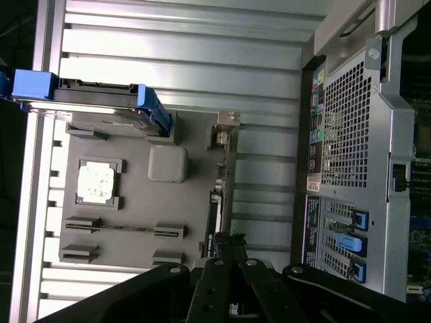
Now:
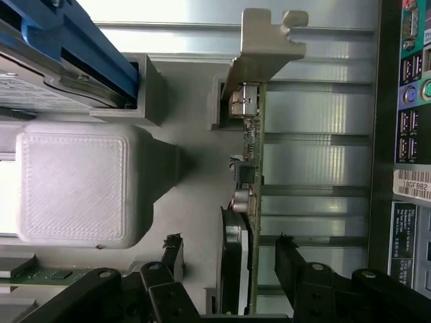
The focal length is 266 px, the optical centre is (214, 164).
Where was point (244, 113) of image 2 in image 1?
[221, 143]
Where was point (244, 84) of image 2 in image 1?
[222, 130]
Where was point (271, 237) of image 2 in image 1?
[238, 214]
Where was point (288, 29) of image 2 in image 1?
[233, 117]
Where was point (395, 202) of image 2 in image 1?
[308, 195]
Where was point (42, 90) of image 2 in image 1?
[134, 129]
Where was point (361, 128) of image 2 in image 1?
[290, 153]
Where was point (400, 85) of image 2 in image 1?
[310, 130]
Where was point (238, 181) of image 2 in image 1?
[218, 174]
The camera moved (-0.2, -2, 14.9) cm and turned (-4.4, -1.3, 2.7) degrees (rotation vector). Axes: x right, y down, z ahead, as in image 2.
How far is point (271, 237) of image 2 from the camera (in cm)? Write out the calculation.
Match in image 1: (238, 214)
Lens distortion: small
With the camera's turn undone = (238, 214) rotated by (4.4, 1.3, -2.7) degrees = (246, 192)
Parallax in y = 192 - 237 = -45 px
Pixels from centre = 192 - 164 = 28 px
Depth = (focal length · move down - pixels from centre · move ahead) / parallax = (266 · (-2) - 28 · 14.9) / (-45) = (-532 - 417.2) / (-45) = -949.2 / (-45) = 21.1 cm
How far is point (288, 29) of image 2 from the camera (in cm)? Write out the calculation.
Match in image 1: (233, 117)
Lens distortion: small
With the camera's turn undone = (233, 117) rotated by (4.4, 1.3, -2.7) degrees = (237, 94)
Parallax in y = 94 - 29 = 65 px
Pixels from centre = 94 - 164 = -70 px
Depth = (focal length · move down - pixels from centre · move ahead) / parallax = (266 · (-2) - (-70) · 14.9) / 65 = (-532 - (-1043)) / 65 = 511 / 65 = 7.9 cm
